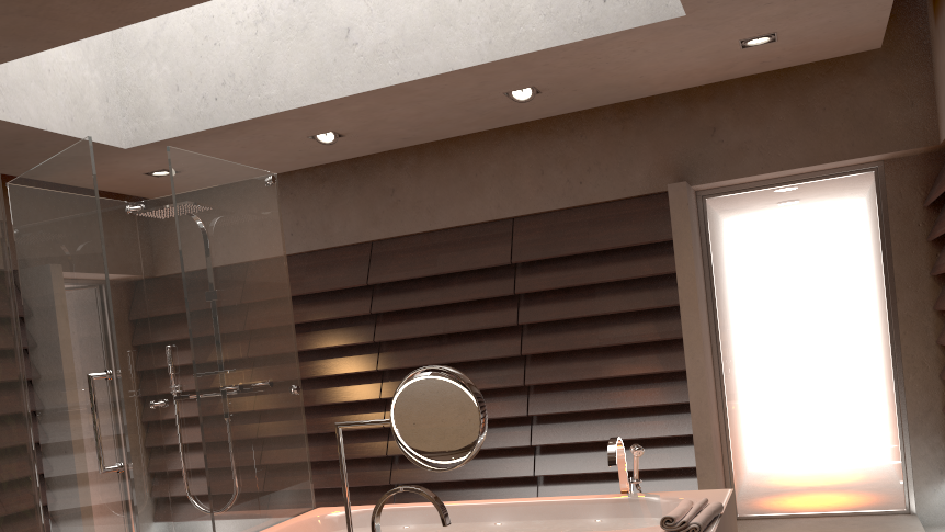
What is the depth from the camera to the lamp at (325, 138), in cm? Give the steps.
Edges: (312, 137), (341, 137)
Actual span across the view: about 16.2 cm
Span in pixels = 341 - 312 = 29 px
Focal length: about 970 px
Distance = focal length * actual span / span in pixels = 970 * 16.2 / 29 = 541.9 cm
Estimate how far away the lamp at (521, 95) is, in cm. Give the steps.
Edges: (509, 98), (539, 92)
Actual span across the view: about 15.6 cm
Span in pixels = sqrt((539 - 509)^2 + (98 - 92)^2) = 31 px
Distance = focal length * actual span / span in pixels = 970 * 15.6 / 31 = 488.1 cm
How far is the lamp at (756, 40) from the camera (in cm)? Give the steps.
Edges: (740, 45), (776, 36)
Actual span across the view: about 17.5 cm
Span in pixels = sqrt((776 - 740)^2 + (45 - 36)^2) = 37 px
Distance = focal length * actual span / span in pixels = 970 * 17.5 / 37 = 458.8 cm
